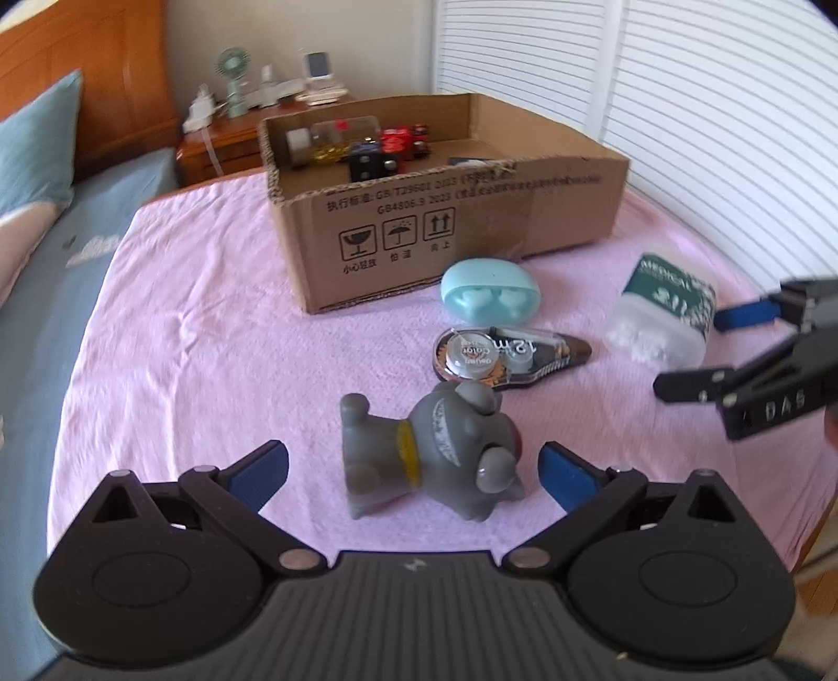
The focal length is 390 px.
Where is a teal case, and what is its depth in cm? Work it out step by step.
Position in the image: (487, 292)
Endpoints: (441, 292), (539, 292)
Size in the image = 539 - 441 = 98 px
Real size: about 5.7 cm
Distance from the camera = focal length * real size / size in the image = 390 * 5.7 / 98 = 22.7 cm
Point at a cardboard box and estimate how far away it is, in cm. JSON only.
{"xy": [356, 242], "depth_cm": 19.9}
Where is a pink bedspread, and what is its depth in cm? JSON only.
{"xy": [202, 360], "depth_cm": 20.0}
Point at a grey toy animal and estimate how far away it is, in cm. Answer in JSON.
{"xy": [455, 448], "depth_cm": 12.6}
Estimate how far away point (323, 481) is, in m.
0.16
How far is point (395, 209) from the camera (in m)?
0.19
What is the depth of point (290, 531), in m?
0.14
